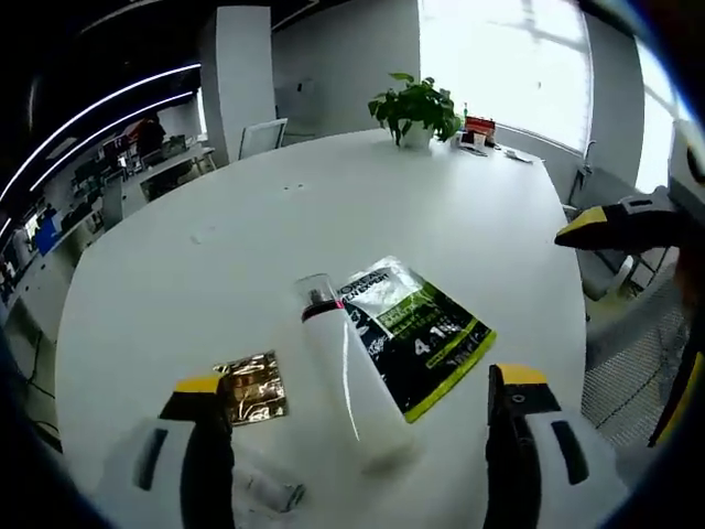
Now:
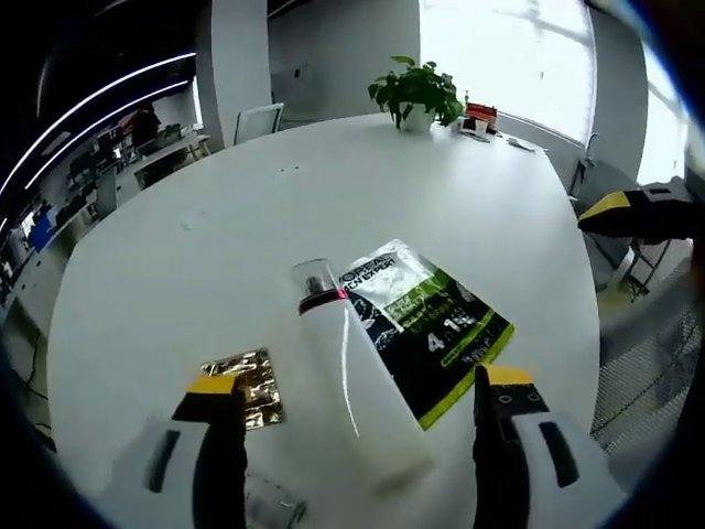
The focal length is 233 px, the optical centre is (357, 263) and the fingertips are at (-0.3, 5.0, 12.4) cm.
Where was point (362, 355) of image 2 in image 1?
[356, 358]
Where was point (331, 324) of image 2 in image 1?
[328, 330]
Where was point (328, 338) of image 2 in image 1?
[328, 343]
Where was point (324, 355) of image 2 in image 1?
[323, 357]
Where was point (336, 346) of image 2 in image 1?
[335, 350]
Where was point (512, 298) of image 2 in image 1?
[504, 307]
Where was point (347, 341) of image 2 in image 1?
[342, 343]
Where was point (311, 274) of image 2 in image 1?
[312, 288]
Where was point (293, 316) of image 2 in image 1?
[296, 324]
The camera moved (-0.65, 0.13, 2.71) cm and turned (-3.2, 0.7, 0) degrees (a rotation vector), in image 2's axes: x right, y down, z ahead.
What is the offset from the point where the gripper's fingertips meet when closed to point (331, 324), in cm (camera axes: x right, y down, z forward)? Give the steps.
In image 1: (328, 330)
Lens distortion: small
Without the rotation = (328, 330) rotated by (3.2, -0.7, 0) degrees = (326, 316)
Shift in y = 316 − 324 = -8 px, too small to triangulate
Estimated depth ≈ 14.2 cm
Right of the camera = (x − centre x) × depth / focal length = (331 − 357) × 14.2 / 233 = -1.6 cm
Down from the camera = (y − centre y) × depth / focal length = (324 − 263) × 14.2 / 233 = 3.7 cm
From the fingertips = (right, down, depth) − fingertips = (-1.6, 3.7, 14.2) − (-0.3, 5.0, 12.4) = (-1.3, -1.3, 1.8) cm
Would closing now pinch that exact spot? no
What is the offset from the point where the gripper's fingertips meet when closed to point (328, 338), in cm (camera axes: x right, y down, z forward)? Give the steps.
In image 1: (328, 343)
Lens distortion: small
Without the rotation = (328, 343) rotated by (3.2, -0.7, 0) degrees = (326, 329)
Shift in y = 329 − 338 = -9 px, too small to triangulate
Estimated depth ≈ 13.6 cm
Right of the camera ≈ -1.7 cm
Down from the camera ≈ 4.6 cm
From the fingertips = (right, down, depth) − fingertips = (-1.7, 4.6, 13.6) − (-0.3, 5.0, 12.4) = (-1.4, -0.4, 1.2) cm
Would closing now pinch that exact spot? maybe
